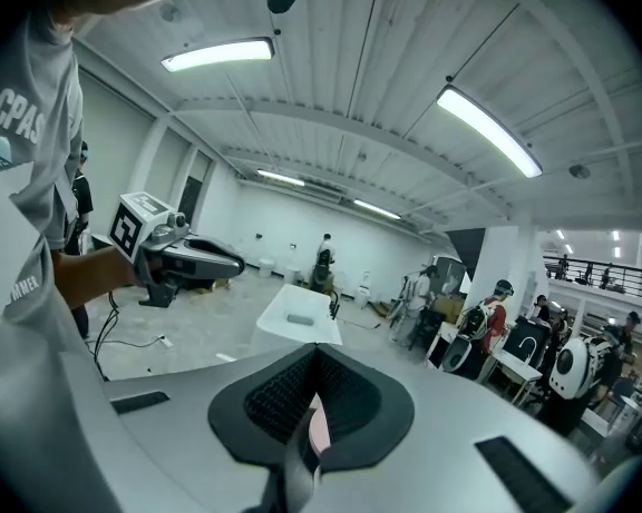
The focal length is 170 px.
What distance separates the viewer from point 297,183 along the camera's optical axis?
11.820 feet

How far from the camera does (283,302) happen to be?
2230 mm

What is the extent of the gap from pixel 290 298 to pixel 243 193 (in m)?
3.598

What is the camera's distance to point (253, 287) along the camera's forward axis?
10.923 feet

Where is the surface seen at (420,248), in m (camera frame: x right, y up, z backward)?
(2.975, 0.244, -4.610)

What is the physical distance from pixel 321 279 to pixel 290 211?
6.724 ft

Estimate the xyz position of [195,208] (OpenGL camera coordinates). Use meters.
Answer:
(-2.883, 1.125, -3.274)

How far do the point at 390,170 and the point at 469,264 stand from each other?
3.089 meters

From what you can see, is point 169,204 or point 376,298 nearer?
point 169,204

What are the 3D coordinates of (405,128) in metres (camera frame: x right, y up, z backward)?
(0.943, 1.440, -1.517)

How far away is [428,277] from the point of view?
2.689m

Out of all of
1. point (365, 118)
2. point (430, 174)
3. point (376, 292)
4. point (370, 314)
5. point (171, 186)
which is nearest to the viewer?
point (365, 118)

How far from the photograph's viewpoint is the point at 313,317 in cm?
243.6

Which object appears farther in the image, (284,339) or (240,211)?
(240,211)

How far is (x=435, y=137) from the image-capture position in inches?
56.88

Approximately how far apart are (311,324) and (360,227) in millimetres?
3090

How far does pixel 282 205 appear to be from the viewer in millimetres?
4460

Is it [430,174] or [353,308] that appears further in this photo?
[353,308]

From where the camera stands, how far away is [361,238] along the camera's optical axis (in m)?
4.561

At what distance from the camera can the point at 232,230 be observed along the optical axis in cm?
447.4

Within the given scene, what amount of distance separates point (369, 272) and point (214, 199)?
446.2cm

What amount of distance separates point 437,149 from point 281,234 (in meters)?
3.864

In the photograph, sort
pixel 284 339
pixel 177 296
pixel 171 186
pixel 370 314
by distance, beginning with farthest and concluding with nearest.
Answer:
pixel 370 314 > pixel 171 186 > pixel 177 296 > pixel 284 339
